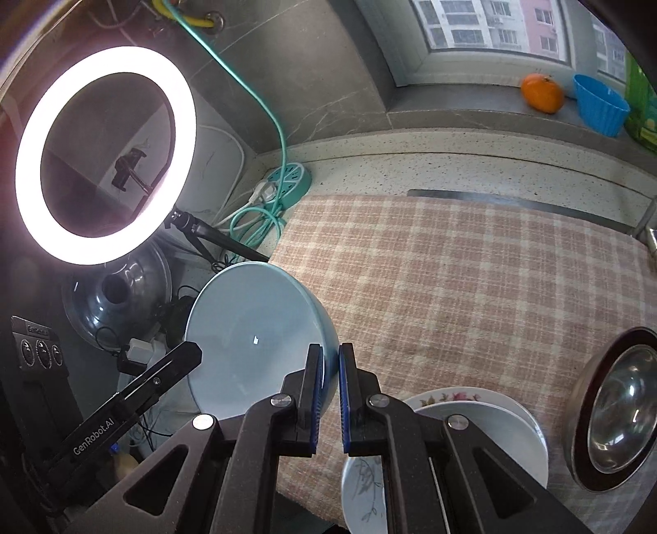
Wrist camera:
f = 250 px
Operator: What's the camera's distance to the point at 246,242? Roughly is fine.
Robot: About 46 cm
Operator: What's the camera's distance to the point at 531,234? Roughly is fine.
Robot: About 23 cm
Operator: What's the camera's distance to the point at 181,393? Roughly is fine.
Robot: About 43 cm
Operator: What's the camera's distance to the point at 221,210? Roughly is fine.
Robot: About 52 cm
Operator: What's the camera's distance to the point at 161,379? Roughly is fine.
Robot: About 12 cm
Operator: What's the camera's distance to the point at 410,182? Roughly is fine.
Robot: About 38 cm
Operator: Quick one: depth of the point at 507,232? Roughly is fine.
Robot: About 24 cm
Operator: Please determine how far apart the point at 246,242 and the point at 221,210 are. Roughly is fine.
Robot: About 14 cm
